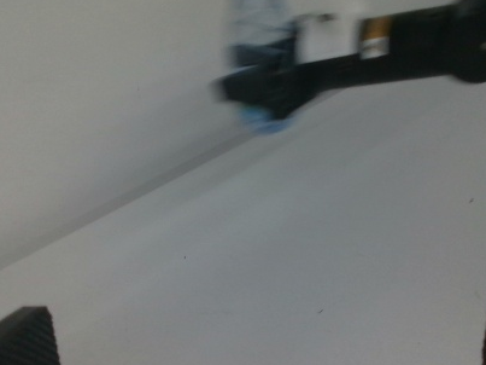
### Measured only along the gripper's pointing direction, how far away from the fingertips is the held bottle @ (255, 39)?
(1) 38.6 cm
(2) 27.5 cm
1

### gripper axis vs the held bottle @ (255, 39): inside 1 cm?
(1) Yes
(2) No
2

